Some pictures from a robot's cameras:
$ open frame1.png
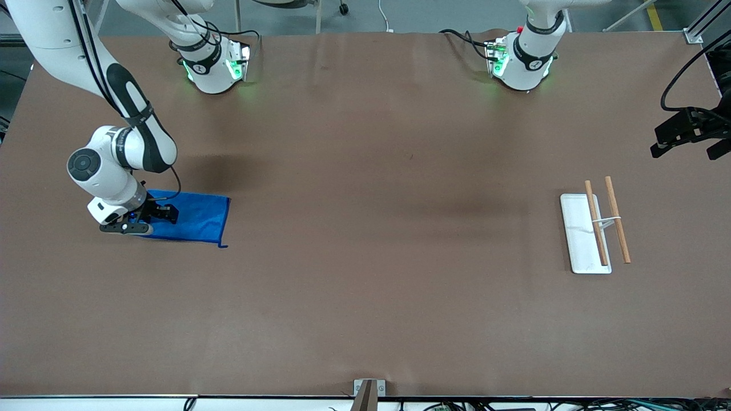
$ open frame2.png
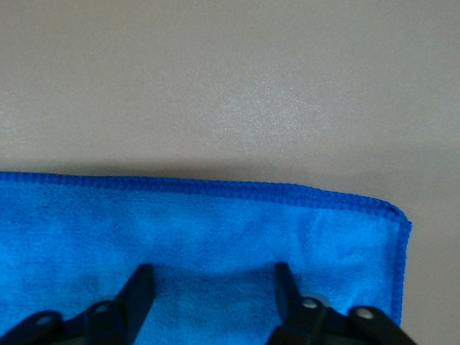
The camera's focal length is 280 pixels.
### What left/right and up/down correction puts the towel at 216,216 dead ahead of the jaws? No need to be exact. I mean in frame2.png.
0 cm right / 4 cm up

